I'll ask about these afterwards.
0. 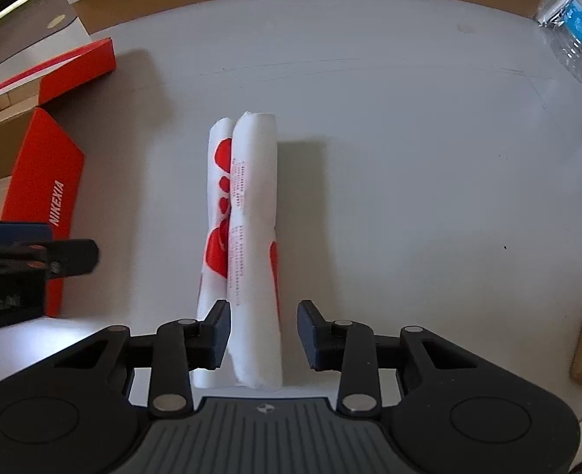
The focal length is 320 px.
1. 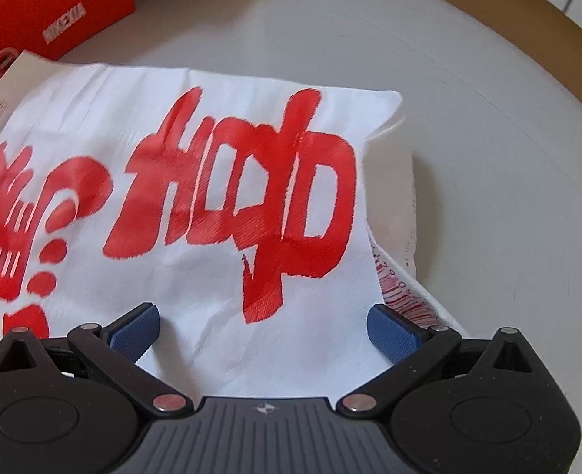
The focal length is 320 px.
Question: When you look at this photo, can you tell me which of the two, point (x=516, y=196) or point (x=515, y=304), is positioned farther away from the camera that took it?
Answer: That's point (x=516, y=196).

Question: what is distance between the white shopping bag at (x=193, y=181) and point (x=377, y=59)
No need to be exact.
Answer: Roughly 179 mm in a straight line.

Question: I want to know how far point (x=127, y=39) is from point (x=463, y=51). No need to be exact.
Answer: Approximately 326 mm.

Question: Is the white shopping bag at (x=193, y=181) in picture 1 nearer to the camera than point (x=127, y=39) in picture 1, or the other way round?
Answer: The closer one is the white shopping bag at (x=193, y=181) in picture 1.

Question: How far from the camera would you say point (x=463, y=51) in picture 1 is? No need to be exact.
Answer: Close to 256 mm.

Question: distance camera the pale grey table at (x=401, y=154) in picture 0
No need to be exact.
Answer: It's about 326 mm away.

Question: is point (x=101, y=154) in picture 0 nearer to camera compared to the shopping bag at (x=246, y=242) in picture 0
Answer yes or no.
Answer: no

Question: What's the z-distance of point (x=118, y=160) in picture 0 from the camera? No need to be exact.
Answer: Roughly 336 mm from the viewpoint.

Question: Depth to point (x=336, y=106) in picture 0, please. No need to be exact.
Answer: Roughly 350 mm from the viewpoint.

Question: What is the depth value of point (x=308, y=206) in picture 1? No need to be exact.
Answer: It's roughly 153 mm from the lens.

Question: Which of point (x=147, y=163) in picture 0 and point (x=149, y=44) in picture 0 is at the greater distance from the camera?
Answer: Point (x=149, y=44) in picture 0 is deeper.

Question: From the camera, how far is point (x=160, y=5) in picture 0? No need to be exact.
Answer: I'd estimate 433 mm.

